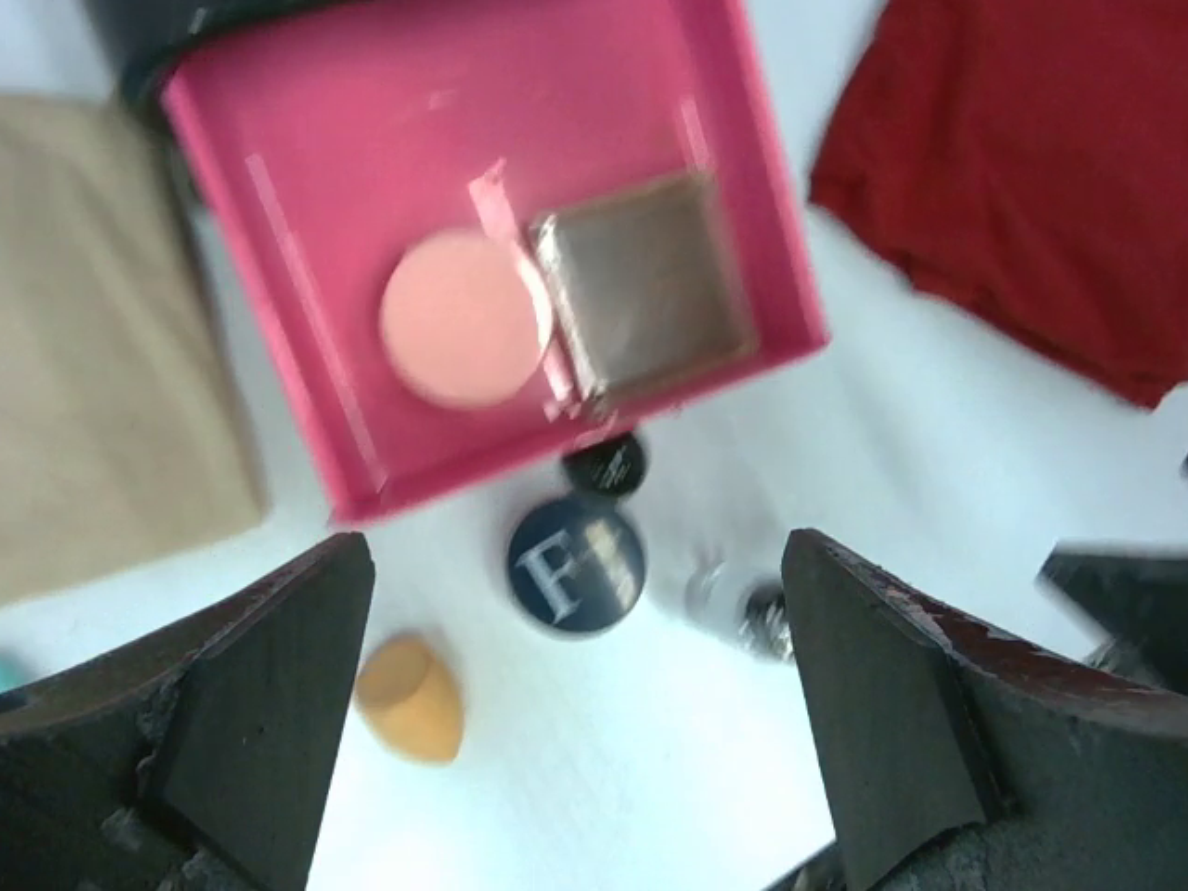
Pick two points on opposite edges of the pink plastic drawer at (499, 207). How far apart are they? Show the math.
Actual size ~ 17.0 cm
Edge pixels: (248, 296), (766, 113)
Apparent size = sqrt((766 - 248)**2 + (296 - 113)**2) = 549 px
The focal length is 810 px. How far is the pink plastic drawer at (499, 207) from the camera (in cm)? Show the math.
Distance from the camera = focal length * actual size / apparent size = 810 * 17.0 / 549 = 25.1 cm
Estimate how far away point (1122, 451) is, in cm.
44.1
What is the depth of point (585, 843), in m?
0.371
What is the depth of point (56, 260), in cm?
32.7
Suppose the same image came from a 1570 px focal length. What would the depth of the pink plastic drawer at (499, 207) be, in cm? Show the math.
Distance from the camera = focal length * actual size / apparent size = 1570 * 17.0 / 549 = 48.6 cm
